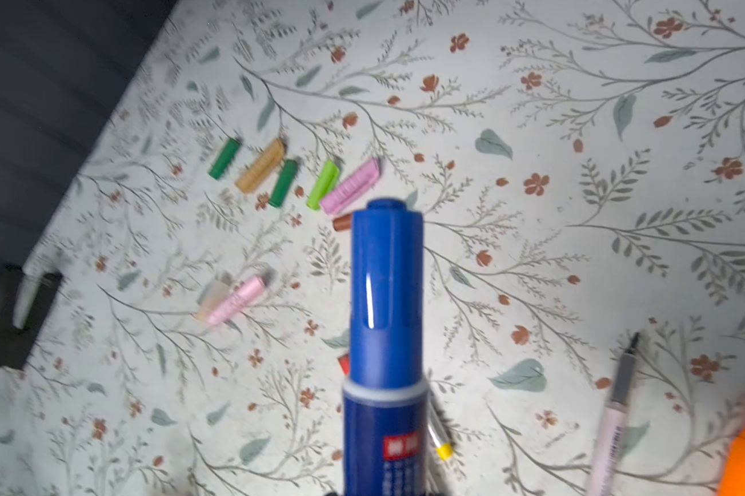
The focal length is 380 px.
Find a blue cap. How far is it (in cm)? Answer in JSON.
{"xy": [386, 270], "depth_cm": 7.2}
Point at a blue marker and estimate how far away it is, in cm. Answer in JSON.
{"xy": [381, 438], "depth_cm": 7.4}
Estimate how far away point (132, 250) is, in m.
0.40
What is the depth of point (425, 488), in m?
0.08
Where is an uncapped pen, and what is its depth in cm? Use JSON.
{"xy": [604, 466], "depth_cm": 20.7}
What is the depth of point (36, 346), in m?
0.42
